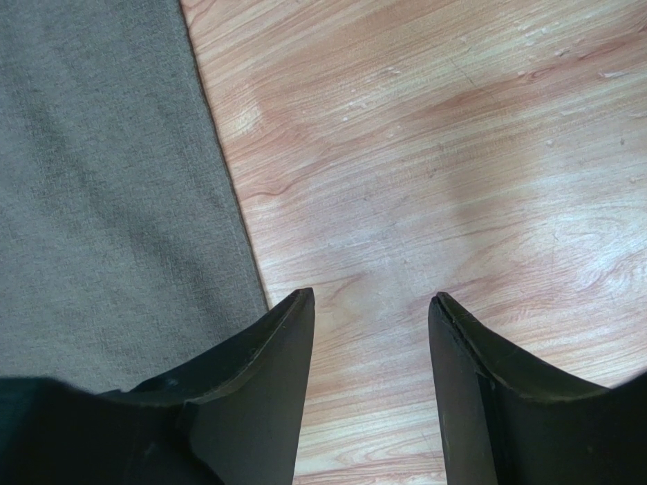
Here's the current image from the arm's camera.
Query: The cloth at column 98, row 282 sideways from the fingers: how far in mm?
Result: left: 194
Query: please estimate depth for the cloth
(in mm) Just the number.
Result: 315
